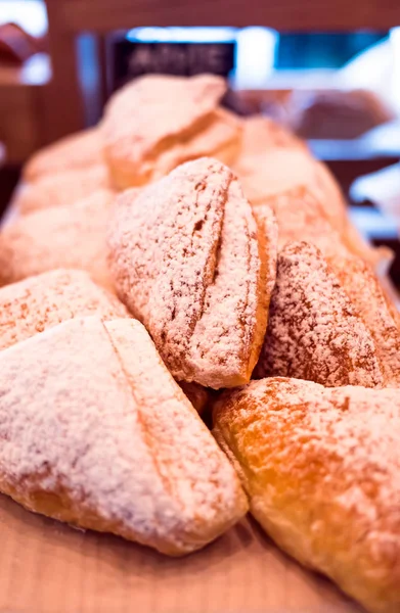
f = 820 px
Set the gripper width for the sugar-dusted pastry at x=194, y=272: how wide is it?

Approximately 3.2 inches

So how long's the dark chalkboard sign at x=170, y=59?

Approximately 3.8 inches

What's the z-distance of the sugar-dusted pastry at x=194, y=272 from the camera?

Approximately 15.7 inches

